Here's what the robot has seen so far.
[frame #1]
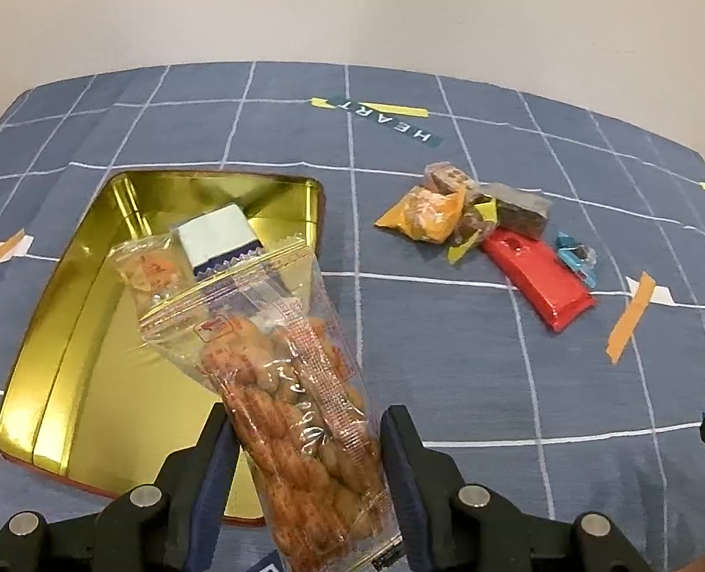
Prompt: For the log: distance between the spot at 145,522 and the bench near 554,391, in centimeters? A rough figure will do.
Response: about 28 cm

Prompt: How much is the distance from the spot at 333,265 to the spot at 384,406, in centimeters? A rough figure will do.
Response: about 12 cm

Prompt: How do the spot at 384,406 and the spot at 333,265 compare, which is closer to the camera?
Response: the spot at 384,406

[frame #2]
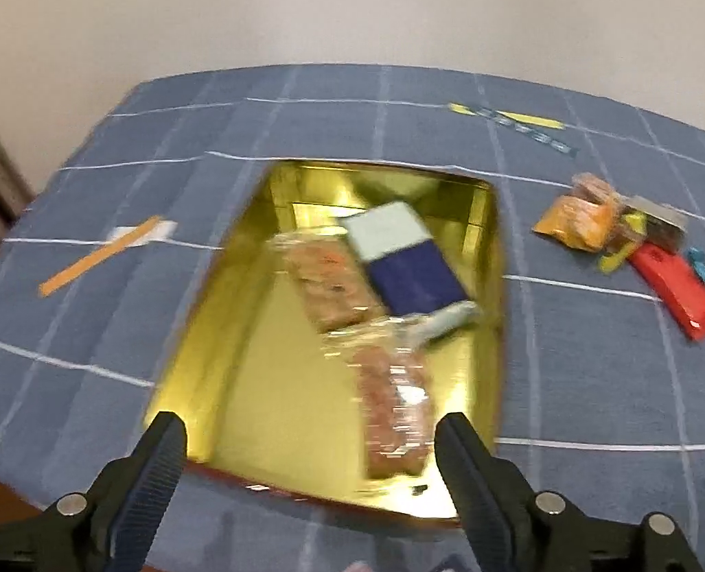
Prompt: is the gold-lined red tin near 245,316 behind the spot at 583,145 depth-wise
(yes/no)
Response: no

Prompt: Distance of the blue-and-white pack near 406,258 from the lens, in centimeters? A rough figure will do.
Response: about 30 cm

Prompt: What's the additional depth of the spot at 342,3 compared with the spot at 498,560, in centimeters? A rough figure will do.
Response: about 41 cm

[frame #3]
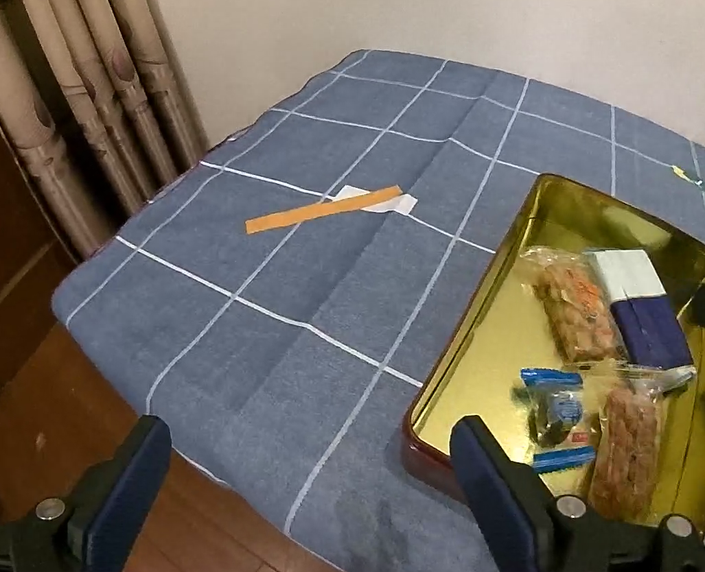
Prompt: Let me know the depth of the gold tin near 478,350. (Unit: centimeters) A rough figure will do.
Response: about 26 cm

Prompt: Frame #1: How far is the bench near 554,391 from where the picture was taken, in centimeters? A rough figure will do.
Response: about 28 cm

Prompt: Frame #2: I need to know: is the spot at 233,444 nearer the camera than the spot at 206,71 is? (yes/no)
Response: yes

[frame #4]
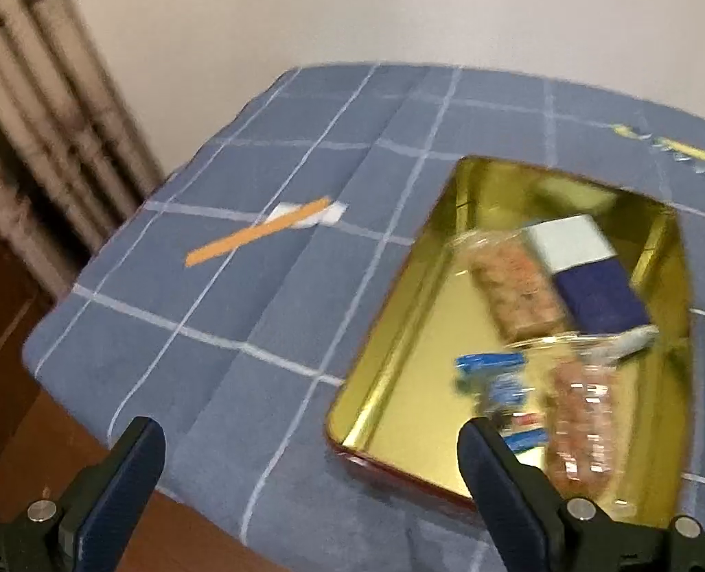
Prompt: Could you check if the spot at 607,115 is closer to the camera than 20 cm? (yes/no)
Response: no

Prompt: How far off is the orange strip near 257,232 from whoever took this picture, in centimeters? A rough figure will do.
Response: about 36 cm

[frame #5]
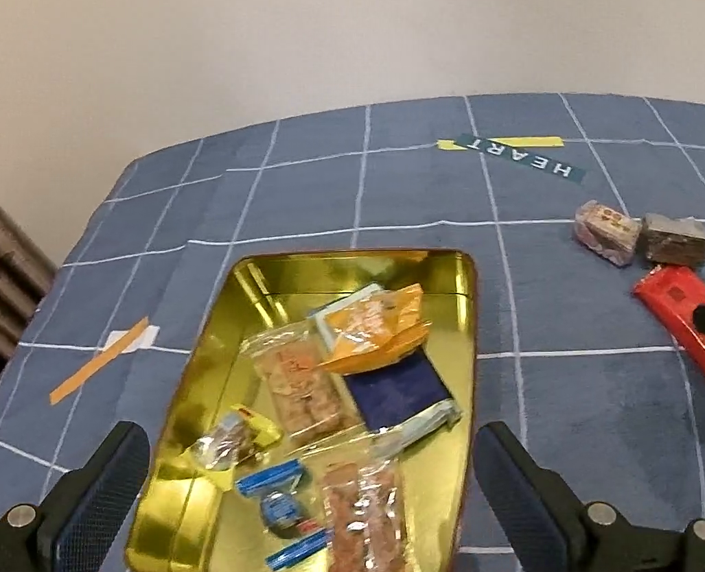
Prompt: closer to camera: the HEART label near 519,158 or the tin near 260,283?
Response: the tin

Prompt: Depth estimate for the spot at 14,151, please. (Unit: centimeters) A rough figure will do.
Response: about 62 cm

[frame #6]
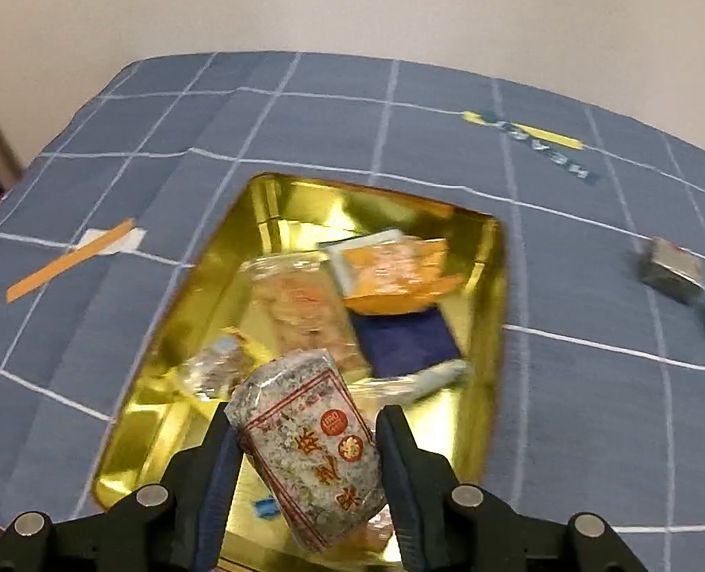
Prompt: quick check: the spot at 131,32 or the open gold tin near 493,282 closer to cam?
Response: the open gold tin near 493,282

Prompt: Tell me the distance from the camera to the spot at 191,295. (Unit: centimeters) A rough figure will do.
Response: about 23 cm

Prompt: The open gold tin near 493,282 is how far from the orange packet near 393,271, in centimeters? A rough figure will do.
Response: about 7 cm

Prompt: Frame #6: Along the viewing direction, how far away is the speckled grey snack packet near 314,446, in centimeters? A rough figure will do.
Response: about 11 cm

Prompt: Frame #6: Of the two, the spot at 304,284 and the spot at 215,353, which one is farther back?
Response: the spot at 304,284

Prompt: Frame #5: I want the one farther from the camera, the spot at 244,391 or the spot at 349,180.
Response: the spot at 349,180

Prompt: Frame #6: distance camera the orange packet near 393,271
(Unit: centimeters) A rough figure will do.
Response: about 24 cm

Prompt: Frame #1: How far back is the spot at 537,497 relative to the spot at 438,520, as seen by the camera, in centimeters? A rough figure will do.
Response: about 16 cm

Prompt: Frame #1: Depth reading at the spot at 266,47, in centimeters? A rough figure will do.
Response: about 51 cm

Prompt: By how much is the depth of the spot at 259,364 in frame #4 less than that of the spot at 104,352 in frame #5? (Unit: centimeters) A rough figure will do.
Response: 9 cm

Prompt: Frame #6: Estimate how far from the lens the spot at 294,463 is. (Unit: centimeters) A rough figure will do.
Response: about 11 cm

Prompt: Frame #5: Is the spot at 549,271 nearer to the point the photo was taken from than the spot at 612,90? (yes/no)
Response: yes

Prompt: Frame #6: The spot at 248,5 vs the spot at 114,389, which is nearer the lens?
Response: the spot at 114,389

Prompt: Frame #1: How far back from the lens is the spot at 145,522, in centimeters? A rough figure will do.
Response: about 6 cm

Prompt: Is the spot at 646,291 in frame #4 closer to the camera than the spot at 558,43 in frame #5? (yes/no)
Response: yes

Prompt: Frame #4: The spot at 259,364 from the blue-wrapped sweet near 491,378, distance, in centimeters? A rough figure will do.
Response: about 14 cm

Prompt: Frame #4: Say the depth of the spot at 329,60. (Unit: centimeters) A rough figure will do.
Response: about 61 cm

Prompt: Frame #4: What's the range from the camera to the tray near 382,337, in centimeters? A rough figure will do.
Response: about 23 cm

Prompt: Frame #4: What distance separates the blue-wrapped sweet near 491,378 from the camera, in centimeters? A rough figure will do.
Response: about 22 cm

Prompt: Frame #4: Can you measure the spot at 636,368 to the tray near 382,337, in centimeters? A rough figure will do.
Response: about 17 cm

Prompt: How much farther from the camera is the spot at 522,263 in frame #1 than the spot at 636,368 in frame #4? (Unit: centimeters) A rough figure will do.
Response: 11 cm

